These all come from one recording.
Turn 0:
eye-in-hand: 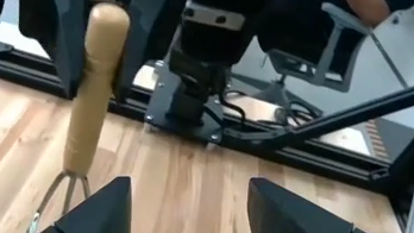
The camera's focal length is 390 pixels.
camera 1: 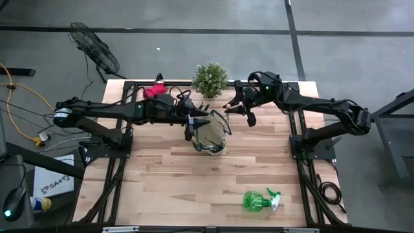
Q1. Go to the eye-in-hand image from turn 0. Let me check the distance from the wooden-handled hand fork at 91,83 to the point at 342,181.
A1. 23.4 inches

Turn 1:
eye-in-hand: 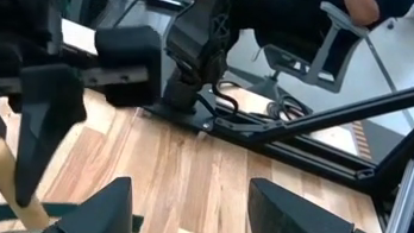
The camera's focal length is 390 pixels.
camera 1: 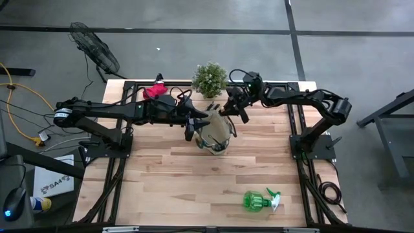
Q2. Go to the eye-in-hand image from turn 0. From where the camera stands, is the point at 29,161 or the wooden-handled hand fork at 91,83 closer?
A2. The wooden-handled hand fork at 91,83

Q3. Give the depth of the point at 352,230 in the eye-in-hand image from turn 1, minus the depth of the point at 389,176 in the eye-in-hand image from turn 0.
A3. -23.5 inches

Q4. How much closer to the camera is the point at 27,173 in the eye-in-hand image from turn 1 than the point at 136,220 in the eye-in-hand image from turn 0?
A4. 10.8 inches

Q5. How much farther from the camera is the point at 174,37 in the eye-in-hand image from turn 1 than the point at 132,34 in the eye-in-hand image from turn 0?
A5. 15.2 inches

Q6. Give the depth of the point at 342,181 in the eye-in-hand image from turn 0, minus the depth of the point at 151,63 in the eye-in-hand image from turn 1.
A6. 17.3 inches

